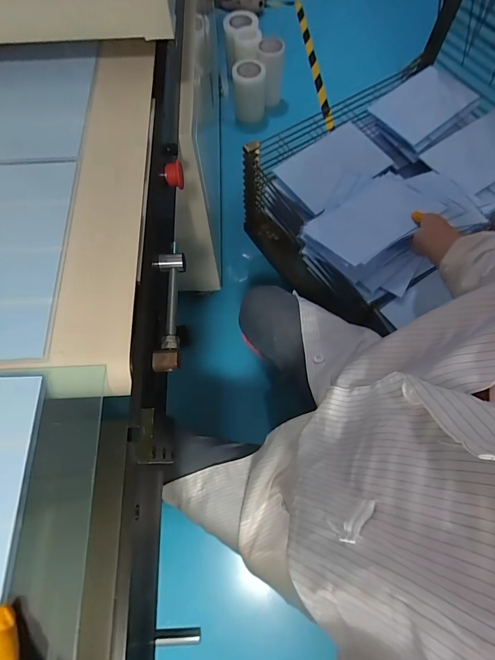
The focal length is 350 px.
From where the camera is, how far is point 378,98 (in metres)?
1.039

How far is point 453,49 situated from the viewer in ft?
3.310

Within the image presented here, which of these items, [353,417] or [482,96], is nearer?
[353,417]

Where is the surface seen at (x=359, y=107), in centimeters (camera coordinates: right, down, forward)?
(33.5, -66.6, 103.9)

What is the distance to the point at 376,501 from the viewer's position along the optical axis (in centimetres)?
22.5

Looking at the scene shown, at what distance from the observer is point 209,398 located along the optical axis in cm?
121.6

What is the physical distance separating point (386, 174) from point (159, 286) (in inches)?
28.89

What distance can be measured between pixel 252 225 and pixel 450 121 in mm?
637

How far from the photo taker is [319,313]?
64.6cm

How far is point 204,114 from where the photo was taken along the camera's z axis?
4.684 ft

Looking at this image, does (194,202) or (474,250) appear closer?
(474,250)

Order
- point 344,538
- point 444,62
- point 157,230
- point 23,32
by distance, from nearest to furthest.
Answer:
point 344,538 < point 23,32 < point 157,230 < point 444,62

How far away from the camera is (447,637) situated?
0.479 feet

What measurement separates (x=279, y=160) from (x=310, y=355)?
693mm

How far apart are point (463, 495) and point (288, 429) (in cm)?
29.3

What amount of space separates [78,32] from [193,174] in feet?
0.903

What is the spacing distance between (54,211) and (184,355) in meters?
0.814

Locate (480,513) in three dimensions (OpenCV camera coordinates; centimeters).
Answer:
(11.3, 9.0, 16.9)

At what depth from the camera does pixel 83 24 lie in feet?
1.481

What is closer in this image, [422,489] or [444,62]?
[422,489]

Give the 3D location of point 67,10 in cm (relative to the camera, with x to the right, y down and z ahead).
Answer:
(-22.8, -40.5, 43.9)

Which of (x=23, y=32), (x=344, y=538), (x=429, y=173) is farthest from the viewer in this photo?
(x=429, y=173)

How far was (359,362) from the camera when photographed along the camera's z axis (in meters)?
0.343
